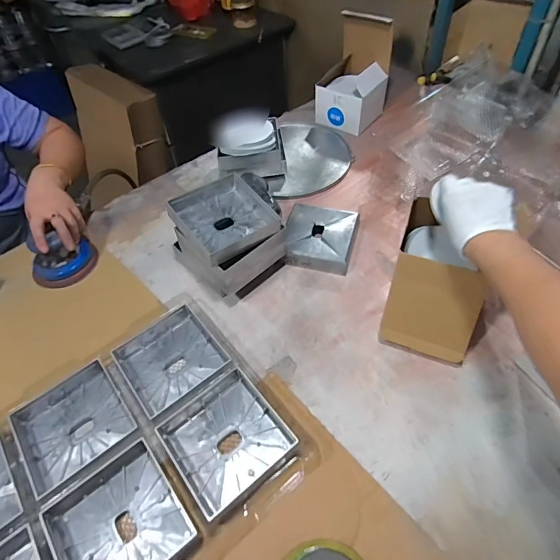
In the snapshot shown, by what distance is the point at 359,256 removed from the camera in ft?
2.49

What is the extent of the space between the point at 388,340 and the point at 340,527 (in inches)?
10.30

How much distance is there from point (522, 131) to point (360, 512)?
33.06 inches

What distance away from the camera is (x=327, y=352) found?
63.9cm

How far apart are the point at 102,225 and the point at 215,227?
0.35m

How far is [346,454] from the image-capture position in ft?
1.75

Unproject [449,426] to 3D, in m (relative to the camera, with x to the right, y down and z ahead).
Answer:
(0.228, 0.197, 0.553)

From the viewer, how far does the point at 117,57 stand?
1.43 m

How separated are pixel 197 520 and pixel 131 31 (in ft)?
5.43

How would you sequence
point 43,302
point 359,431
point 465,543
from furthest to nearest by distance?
1. point 43,302
2. point 359,431
3. point 465,543

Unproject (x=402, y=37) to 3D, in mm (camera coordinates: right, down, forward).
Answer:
(395, -783, 1284)

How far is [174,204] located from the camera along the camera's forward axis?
0.66 m

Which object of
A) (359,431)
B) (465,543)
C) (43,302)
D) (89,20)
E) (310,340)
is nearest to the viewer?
(465,543)

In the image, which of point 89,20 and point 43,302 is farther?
point 89,20

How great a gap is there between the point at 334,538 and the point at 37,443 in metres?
0.41

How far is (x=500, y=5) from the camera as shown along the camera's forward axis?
0.96 m

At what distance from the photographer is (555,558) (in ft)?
1.50

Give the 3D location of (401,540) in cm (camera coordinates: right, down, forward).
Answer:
(14.1, 30.2, 48.1)

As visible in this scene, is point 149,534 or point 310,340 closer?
point 149,534

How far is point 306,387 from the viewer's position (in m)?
0.60

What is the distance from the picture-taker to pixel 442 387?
587 mm

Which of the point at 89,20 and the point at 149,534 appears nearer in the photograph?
the point at 149,534

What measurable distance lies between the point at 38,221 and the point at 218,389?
17.36 inches
